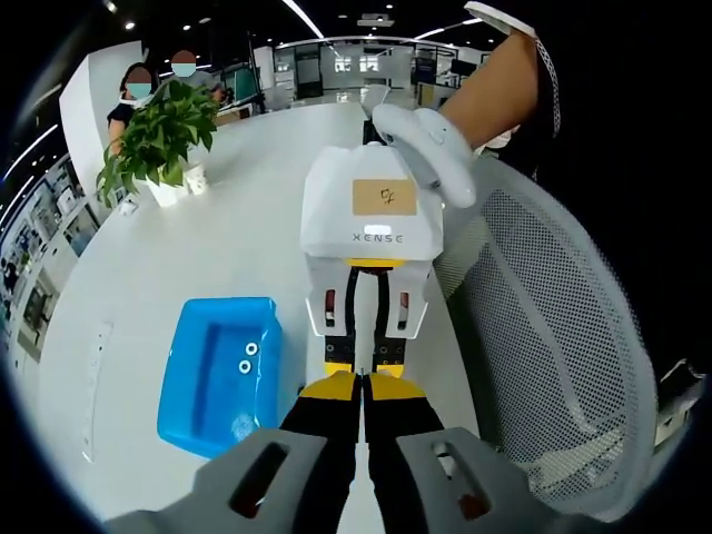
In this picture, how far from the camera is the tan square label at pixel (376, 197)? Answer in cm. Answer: 8.7 cm
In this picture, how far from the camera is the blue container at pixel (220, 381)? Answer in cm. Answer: 20.5 cm
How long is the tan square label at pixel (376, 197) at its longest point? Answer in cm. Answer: 2.4 cm
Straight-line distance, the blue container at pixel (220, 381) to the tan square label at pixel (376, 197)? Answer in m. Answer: 0.252 m
